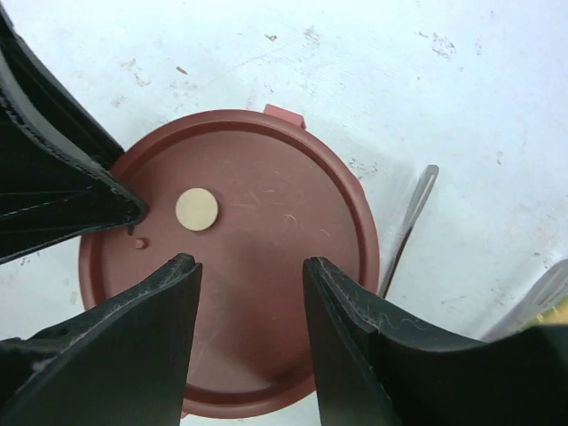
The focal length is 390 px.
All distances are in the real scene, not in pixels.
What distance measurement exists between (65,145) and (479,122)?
346 millimetres

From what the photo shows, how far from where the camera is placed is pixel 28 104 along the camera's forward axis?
0.404 feet

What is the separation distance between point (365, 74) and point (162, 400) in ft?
1.119

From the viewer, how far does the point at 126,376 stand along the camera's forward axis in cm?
6.8

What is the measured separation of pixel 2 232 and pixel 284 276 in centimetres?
12.3

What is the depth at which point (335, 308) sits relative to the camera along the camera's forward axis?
0.305 feet

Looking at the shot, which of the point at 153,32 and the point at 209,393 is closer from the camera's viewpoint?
the point at 209,393

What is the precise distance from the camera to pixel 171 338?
0.333 feet

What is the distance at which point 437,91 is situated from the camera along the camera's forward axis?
0.364 metres

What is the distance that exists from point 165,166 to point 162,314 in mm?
118

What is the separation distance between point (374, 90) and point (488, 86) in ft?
0.338

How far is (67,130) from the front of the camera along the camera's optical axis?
0.178 m

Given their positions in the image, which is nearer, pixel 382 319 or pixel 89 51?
pixel 382 319

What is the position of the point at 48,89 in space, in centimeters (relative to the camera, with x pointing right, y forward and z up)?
(-10.5, 16.3, 5.5)

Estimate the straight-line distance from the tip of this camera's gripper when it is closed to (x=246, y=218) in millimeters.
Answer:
47

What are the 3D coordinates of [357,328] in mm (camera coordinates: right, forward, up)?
(14, 77, -23)

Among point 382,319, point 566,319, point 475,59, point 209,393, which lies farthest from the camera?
point 475,59

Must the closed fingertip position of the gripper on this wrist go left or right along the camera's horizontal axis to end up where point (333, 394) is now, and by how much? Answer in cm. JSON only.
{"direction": "right", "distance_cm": 2.6}

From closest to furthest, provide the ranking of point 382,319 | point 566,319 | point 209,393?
point 382,319
point 209,393
point 566,319

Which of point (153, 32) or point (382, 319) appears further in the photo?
point (153, 32)

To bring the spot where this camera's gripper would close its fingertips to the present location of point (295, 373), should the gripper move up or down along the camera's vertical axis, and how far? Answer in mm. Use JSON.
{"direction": "down", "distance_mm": 59}

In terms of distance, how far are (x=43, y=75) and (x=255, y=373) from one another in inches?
6.55

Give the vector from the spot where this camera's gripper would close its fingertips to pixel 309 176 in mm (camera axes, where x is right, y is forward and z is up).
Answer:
(26, 44, 36)

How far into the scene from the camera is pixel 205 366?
187 millimetres

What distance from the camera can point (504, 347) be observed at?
3.8 centimetres

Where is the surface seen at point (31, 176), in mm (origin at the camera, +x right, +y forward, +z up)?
(-97, 140, 14)

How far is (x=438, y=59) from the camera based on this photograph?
14.43 inches
